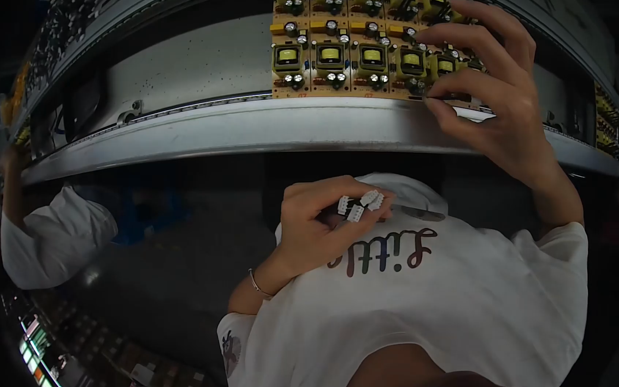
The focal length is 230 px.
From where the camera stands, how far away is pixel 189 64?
275 millimetres

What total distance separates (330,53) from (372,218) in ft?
0.449

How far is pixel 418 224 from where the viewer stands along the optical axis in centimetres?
22.1

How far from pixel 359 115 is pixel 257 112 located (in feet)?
0.290

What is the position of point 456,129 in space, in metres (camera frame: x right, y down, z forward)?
(0.103, -0.045, 0.129)

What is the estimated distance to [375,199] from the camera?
0.478ft

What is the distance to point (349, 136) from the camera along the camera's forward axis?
18.7 centimetres

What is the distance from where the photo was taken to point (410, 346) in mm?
125

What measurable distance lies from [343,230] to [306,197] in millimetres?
38

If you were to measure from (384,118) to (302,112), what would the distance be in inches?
2.81

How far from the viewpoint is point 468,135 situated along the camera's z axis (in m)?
0.125

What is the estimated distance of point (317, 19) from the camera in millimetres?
164

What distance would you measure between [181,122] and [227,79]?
0.131 m

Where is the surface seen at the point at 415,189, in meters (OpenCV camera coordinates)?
(0.179, -0.008, 0.351)

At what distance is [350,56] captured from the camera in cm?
17.4

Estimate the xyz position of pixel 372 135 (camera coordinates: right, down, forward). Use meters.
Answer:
(0.054, -0.050, 0.185)

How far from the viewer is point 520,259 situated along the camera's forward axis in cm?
14.8

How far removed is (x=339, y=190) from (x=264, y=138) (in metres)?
0.085
